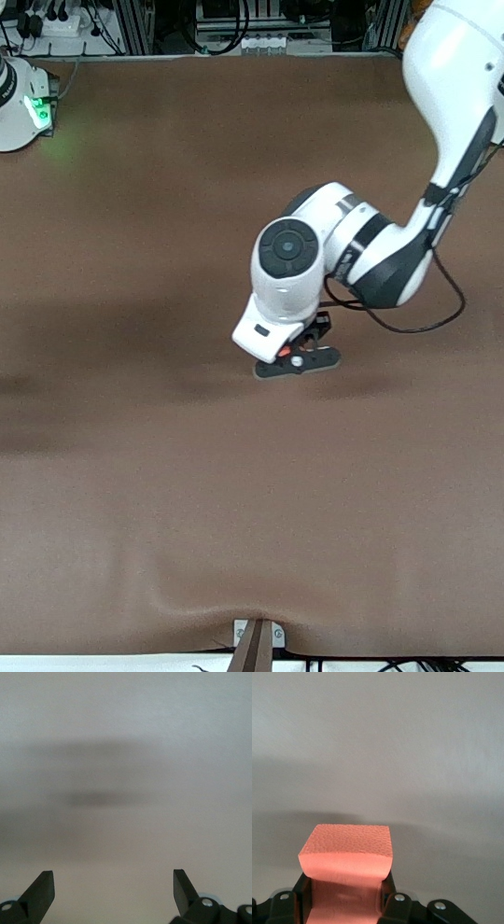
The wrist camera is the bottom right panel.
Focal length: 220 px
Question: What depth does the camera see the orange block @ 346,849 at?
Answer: Looks like 13.9 cm.

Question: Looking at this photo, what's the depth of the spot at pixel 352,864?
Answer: Roughly 13.6 cm from the viewpoint.

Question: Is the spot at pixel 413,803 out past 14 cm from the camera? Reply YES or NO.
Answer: YES

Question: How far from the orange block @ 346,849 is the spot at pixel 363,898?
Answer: 3.4 cm or so.

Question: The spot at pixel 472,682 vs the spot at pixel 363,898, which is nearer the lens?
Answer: The spot at pixel 363,898, by the look of it.

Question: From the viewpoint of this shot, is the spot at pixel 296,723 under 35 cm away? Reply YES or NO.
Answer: YES

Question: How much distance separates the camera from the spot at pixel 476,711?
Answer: Estimated at 23.4 cm.

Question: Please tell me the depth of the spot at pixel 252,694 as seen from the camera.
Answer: Somewhere near 22.2 cm.

